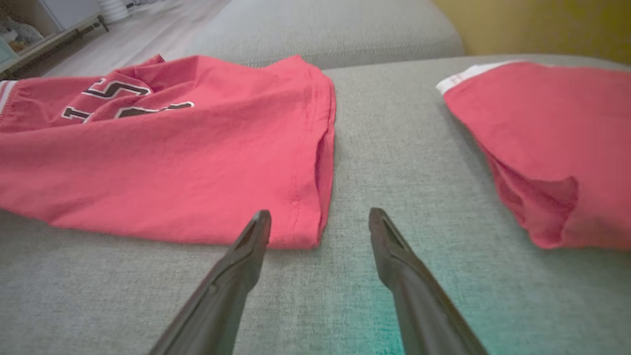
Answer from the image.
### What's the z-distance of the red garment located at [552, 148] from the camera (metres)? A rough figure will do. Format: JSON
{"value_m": 0.11}

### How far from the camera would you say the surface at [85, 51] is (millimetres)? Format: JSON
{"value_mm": 1799}

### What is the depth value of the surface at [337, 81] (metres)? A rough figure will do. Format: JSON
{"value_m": 0.25}

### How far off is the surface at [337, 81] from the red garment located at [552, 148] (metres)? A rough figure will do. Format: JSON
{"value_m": 0.19}

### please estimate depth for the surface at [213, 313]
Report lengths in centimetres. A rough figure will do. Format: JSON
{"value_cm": 6}

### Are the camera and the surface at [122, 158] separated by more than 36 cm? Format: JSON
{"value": false}

